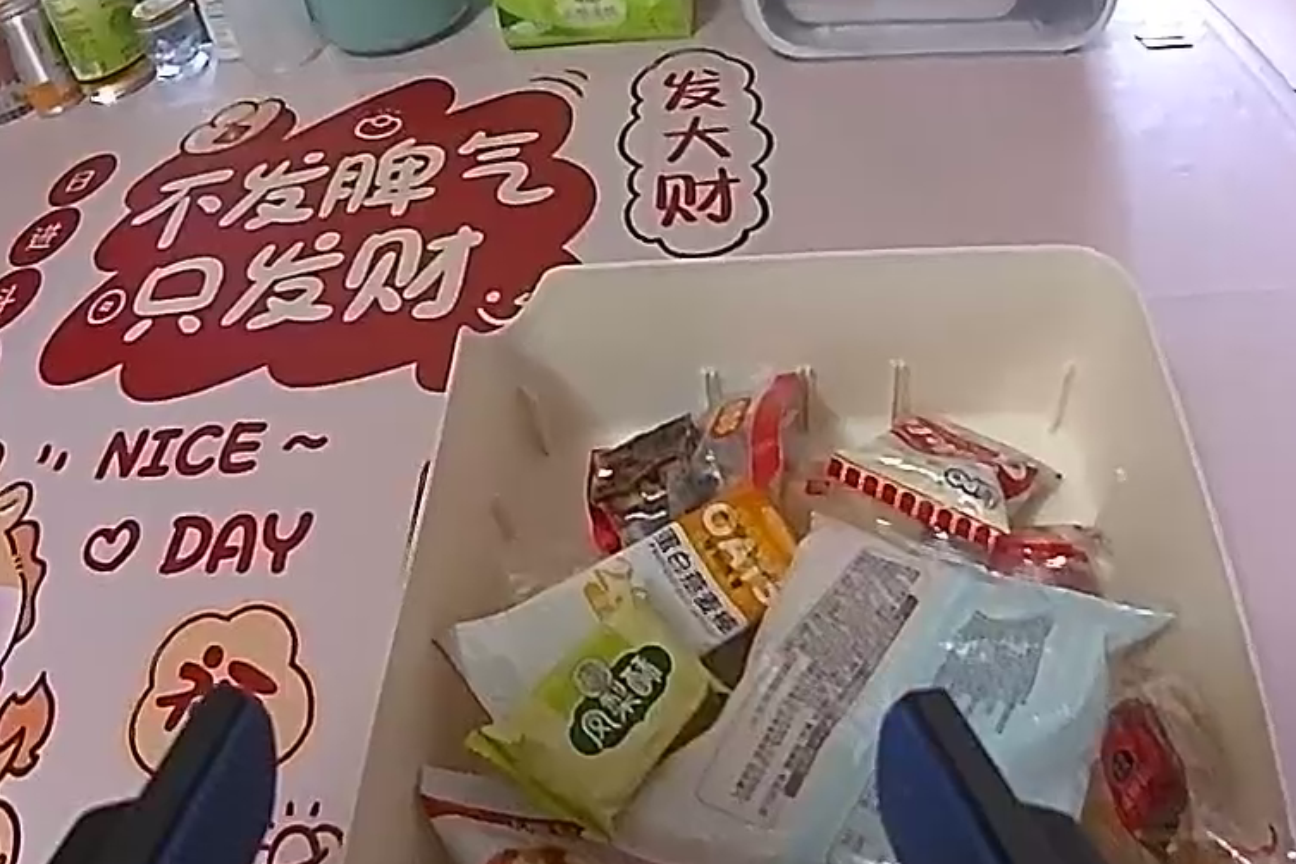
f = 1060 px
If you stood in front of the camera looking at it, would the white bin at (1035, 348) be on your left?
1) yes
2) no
1) yes
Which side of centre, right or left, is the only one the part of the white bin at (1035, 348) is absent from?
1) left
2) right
1) left
